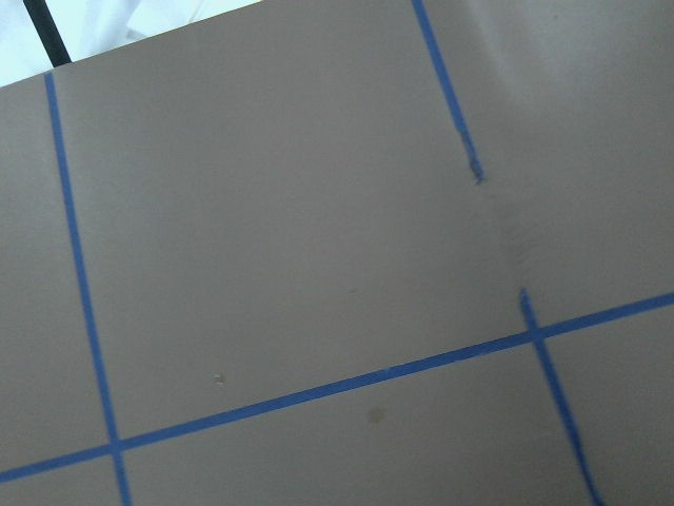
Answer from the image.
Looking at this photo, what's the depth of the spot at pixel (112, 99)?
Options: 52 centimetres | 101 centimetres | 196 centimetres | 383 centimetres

52 centimetres

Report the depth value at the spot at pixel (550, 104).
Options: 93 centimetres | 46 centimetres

46 centimetres

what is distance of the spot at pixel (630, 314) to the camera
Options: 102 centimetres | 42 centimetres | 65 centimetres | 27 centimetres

42 centimetres

